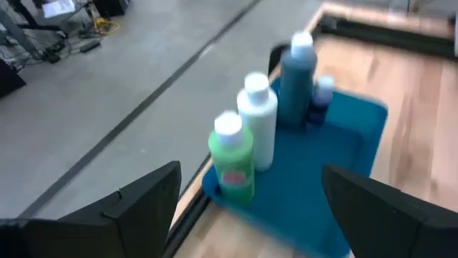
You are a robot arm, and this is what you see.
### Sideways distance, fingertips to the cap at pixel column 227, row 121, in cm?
left by 1.4 centimetres

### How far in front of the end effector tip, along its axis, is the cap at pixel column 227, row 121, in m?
0.121 metres

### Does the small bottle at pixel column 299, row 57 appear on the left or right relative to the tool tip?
right

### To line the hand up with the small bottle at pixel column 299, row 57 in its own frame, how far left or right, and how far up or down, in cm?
right by 8.1 centimetres / up by 4.2 centimetres

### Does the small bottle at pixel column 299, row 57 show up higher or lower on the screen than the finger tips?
higher

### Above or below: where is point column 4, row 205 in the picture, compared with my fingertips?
below

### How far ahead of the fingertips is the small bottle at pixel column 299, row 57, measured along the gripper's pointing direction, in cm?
23.1 centimetres

